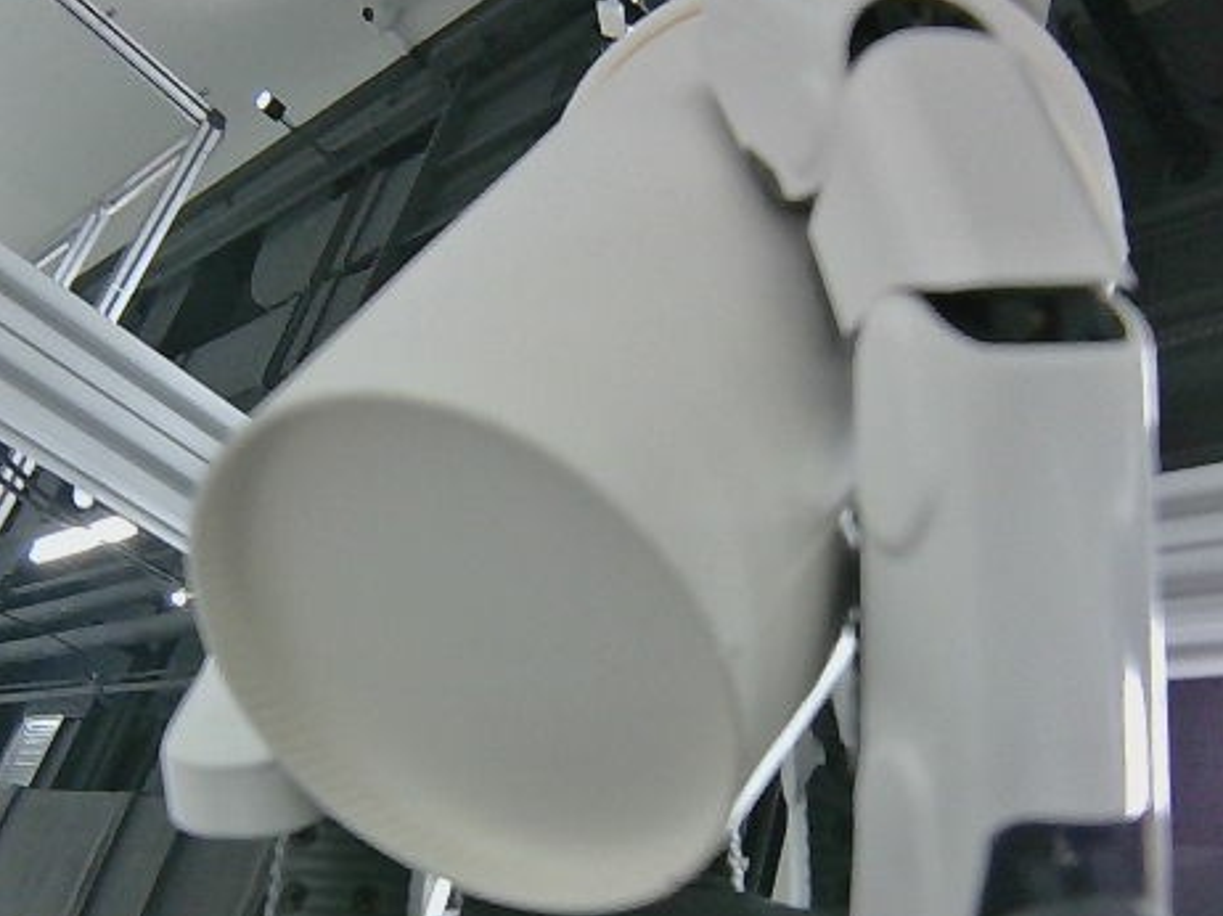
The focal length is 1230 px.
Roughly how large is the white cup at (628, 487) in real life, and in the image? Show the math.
Actual size: about 6.8 cm
Edges: (320, 805), (820, 290)
Size in the image = sqrt((820 - 320)^2 + (805 - 290)^2) = 718 px
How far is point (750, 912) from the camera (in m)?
0.123
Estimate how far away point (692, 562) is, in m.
0.092
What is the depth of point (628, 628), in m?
0.096
